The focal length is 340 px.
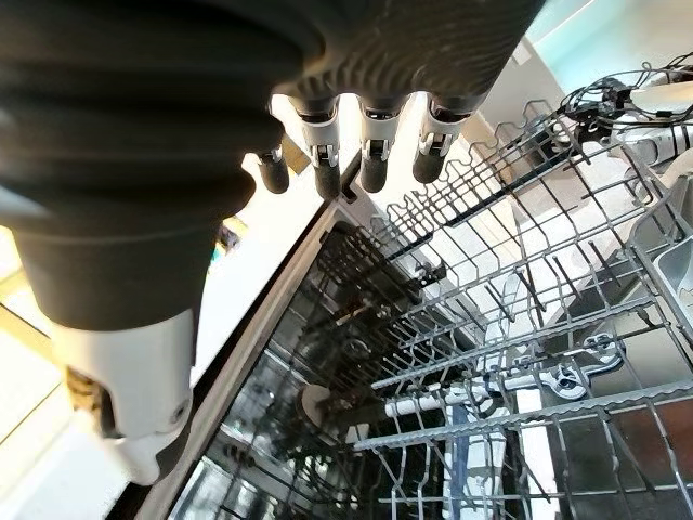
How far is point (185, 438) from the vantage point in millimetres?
87

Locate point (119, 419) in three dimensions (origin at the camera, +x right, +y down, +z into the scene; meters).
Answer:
(-0.044, 0.030, 0.072)

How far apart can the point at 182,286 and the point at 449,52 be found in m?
0.073

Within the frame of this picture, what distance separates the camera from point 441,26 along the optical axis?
0.218ft

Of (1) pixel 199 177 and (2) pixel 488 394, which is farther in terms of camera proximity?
(2) pixel 488 394

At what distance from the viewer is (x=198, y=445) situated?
11.19 inches

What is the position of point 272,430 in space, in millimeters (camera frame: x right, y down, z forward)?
(-77, 205, 456)

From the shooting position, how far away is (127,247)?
0.054 metres

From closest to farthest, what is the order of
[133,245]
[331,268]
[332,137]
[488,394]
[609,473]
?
[133,245]
[332,137]
[609,473]
[488,394]
[331,268]

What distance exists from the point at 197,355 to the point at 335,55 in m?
0.314

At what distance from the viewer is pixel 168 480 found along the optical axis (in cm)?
25.1

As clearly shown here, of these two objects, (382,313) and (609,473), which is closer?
(609,473)

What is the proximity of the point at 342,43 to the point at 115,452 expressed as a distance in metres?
0.098

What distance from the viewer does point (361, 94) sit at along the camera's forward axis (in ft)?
0.284

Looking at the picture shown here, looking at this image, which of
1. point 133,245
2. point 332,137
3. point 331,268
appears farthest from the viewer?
point 331,268

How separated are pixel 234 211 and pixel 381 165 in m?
0.136

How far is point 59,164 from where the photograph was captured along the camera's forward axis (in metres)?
0.046

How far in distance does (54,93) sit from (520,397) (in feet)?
1.412

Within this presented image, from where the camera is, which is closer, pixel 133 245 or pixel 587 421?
pixel 133 245

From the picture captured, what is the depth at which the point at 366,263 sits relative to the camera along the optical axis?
63.8 cm

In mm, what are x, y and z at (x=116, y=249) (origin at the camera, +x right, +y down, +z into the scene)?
(-33, -4, 53)

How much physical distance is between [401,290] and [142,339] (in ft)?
1.978

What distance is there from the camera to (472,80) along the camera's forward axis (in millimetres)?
84
